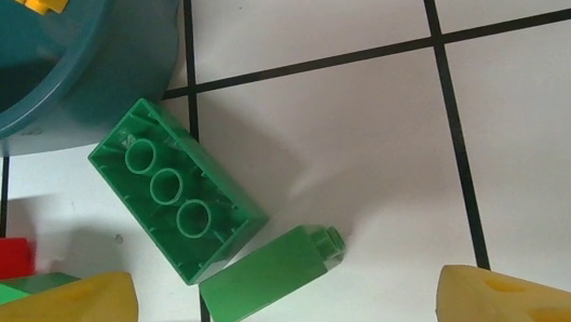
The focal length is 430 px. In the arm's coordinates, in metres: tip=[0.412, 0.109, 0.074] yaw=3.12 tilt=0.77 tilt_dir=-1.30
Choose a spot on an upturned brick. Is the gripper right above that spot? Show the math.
Upturned brick: pixel (176, 190)
Where the gripper would land: (314, 281)
Error right in the picture: about -0.055 m
Error up in the picture: about 0.031 m
Picture right, in the arm's axes = (cos(yaw), sin(yaw)) = (cos(3.12), sin(3.12)) = (-1.000, 0.022)
Picture up, in the arm's axes = (-sin(yaw), cos(yaw)) = (-0.022, -1.000)
Move = error right * picture right + error up * picture up = -0.055 * (-1.000, 0.022) + 0.031 * (-0.022, -1.000) = (0.054, -0.032) m
Goal = tip + move = (0.412, 0.109) + (0.054, -0.032) = (0.466, 0.077) m
Distance to move = sqrt(0.054^2 + (-0.032)^2) = 0.063 m
Lined up (within 0.02 m)? 0.063 >= 0.02, so no
